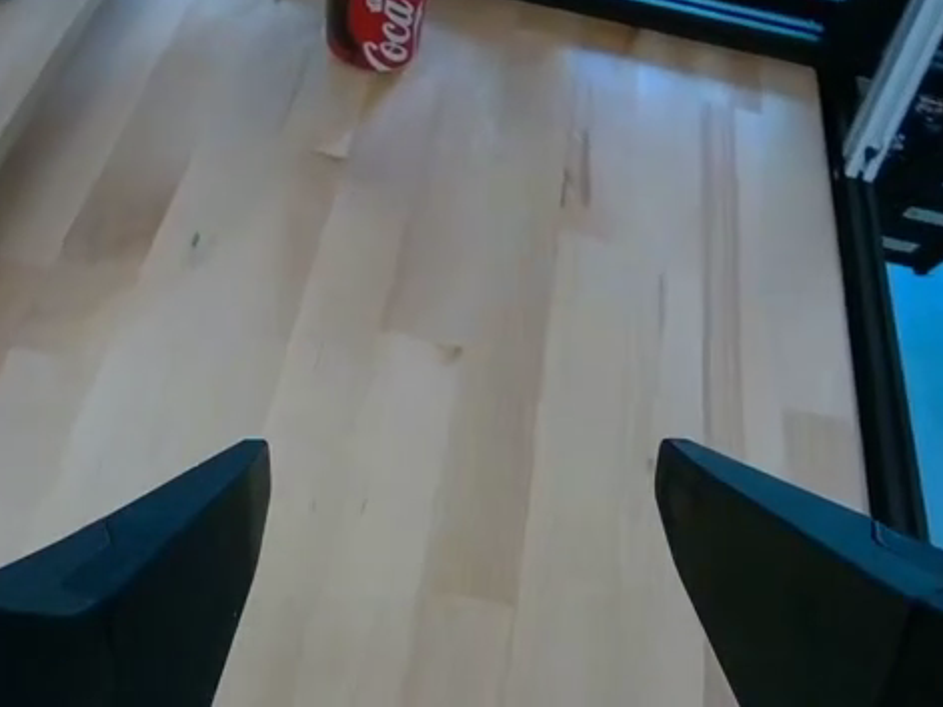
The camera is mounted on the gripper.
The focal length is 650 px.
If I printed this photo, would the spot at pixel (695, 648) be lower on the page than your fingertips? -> Yes.
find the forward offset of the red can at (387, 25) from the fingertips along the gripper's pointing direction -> Approximately 35.8 cm.
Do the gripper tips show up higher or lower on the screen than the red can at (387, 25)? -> Lower.
